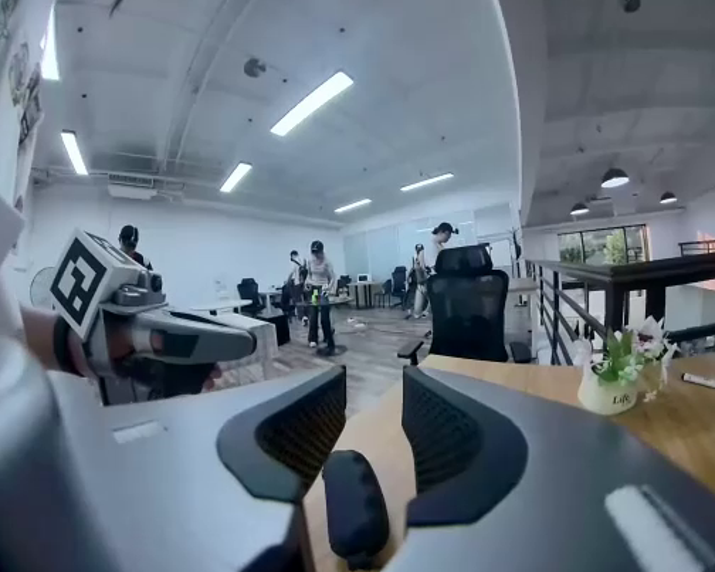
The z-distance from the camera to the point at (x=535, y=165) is 5.8 feet.
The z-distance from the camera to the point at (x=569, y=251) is 13.8 feet.
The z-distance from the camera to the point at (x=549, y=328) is 5.9 feet.
